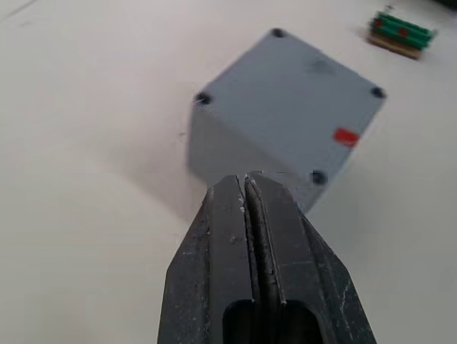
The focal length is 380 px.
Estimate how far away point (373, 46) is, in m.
0.300
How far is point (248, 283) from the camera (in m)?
0.061
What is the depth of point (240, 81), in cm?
18.4
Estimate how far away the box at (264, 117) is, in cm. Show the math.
Physical size ≈ 7.2 cm
Endpoints: (210, 82), (340, 167)
Size in the image = √((340 - 210)² + (167 - 82)²) = 155 px
Distance = focal length × physical size / size in the image = 380 × 7.2 / 155 = 17.7 cm
